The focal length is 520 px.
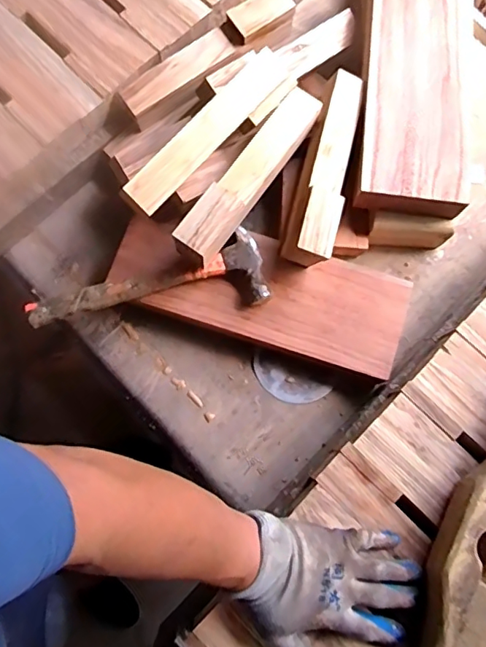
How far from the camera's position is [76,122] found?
26.06 inches

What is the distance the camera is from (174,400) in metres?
0.679

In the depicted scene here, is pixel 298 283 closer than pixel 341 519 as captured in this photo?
No

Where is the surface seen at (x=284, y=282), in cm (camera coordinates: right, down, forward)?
(5.3, -5.3, 66.3)

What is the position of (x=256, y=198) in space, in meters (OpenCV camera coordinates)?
(0.017, -0.157, 0.647)

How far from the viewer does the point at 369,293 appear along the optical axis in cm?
66.1

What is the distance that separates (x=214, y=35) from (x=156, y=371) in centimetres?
45.1

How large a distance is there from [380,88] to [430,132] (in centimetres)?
8.6

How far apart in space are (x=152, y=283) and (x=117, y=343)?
104 mm

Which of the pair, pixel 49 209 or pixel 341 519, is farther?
pixel 49 209

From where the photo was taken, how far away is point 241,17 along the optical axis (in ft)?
2.189

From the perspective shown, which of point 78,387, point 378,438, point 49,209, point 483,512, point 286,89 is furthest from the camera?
point 78,387

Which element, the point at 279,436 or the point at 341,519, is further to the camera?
the point at 279,436

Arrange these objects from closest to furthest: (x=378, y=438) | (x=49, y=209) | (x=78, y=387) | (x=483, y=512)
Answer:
1. (x=483, y=512)
2. (x=378, y=438)
3. (x=49, y=209)
4. (x=78, y=387)

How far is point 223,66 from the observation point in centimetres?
66.2

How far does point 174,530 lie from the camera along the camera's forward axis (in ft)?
1.158

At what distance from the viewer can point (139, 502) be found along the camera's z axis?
1.063 ft

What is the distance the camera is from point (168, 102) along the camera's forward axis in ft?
2.256

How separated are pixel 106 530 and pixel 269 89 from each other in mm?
535

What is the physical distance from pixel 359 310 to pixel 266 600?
0.348 metres

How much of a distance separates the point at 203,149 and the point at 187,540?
43.1cm

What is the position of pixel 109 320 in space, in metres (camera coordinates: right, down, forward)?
(-0.179, -0.003, 0.696)

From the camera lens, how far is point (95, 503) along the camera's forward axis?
0.296 m
